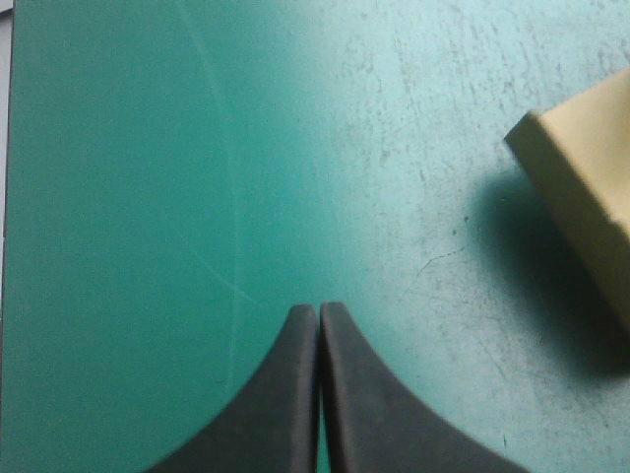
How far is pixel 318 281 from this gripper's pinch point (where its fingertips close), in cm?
24.3

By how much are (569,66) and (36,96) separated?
1.495ft

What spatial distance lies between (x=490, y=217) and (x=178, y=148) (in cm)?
25.6

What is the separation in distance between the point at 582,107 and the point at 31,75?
45.6cm

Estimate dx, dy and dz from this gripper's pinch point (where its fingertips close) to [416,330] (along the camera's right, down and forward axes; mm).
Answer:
(72, 51, 221)

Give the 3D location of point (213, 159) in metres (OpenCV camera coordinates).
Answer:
(-0.081, -0.044, 0.405)

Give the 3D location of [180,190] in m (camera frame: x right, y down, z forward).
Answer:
(-0.107, -0.018, 0.401)

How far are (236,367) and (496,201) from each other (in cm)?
22.5

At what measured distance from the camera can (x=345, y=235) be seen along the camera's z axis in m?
0.369

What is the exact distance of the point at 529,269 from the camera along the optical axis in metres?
0.342

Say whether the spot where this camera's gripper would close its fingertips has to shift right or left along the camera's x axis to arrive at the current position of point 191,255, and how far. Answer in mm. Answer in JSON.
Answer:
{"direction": "left", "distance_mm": 96}

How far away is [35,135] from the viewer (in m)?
0.438

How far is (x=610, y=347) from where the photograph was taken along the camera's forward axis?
0.320 m

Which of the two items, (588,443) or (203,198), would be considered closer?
(588,443)

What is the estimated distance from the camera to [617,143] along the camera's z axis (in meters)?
0.293

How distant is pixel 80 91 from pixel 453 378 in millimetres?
393

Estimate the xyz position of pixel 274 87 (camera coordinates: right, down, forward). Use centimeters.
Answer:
(-3.2, -10.7, 41.6)

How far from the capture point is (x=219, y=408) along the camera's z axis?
13.69 inches

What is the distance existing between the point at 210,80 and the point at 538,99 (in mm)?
269

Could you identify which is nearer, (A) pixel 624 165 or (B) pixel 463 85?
(A) pixel 624 165

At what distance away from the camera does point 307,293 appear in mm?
361

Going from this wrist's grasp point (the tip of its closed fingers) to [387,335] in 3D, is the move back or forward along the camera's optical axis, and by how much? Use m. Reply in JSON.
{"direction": "forward", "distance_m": 0.224}

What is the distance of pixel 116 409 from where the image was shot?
1.178 ft

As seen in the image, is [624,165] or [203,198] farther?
[203,198]

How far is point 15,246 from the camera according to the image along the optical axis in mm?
410
